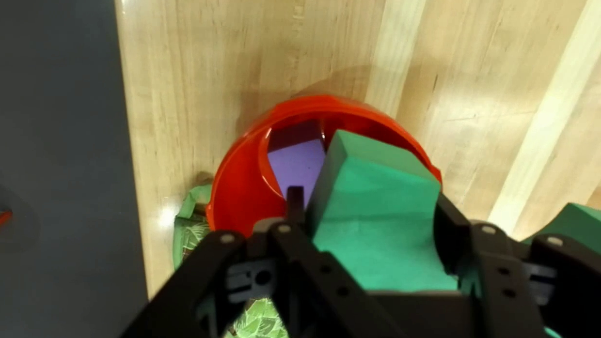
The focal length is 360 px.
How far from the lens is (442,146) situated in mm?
290

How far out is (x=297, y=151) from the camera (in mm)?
240

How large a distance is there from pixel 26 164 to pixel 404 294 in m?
1.651

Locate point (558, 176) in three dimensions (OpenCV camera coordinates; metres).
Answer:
(0.222, 0.007, 0.306)

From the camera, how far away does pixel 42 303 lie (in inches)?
65.20

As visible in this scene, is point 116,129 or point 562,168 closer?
point 562,168

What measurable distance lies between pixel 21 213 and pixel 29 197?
9.5cm

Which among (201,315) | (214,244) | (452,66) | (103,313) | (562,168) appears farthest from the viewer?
(103,313)

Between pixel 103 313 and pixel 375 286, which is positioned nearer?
pixel 375 286

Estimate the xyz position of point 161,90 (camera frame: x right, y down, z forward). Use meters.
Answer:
(-0.102, -0.058, 0.262)

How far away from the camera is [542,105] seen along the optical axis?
0.275m

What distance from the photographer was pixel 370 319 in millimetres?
74

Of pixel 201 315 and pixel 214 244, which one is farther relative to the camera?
pixel 214 244

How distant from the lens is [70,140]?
51.82 inches

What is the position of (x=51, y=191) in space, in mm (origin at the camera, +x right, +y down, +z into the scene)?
(-983, 89, 1404)

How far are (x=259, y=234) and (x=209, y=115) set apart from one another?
16.9 centimetres

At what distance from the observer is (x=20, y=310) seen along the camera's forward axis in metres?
1.670

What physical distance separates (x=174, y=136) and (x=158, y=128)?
0.013 metres

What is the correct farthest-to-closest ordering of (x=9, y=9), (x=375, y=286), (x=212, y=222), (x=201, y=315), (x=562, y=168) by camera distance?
(x=9, y=9) → (x=562, y=168) → (x=212, y=222) → (x=375, y=286) → (x=201, y=315)

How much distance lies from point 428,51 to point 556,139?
13.6 cm

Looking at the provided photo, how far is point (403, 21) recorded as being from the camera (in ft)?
0.799

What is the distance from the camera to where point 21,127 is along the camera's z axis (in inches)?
50.71

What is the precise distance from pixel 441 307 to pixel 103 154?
1477 mm
